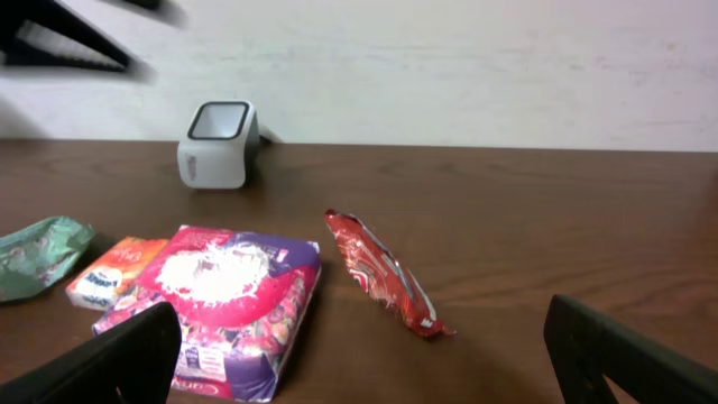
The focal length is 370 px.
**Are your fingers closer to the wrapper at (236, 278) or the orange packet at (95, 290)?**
wrapper

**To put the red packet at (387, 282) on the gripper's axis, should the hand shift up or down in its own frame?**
down

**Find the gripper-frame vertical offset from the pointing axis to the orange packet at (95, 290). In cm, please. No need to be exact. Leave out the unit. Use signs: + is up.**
-12

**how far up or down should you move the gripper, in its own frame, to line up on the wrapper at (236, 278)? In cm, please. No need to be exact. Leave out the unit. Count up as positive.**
-8

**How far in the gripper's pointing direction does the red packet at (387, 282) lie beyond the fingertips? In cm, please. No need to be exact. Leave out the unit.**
17

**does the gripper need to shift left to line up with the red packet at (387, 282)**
no

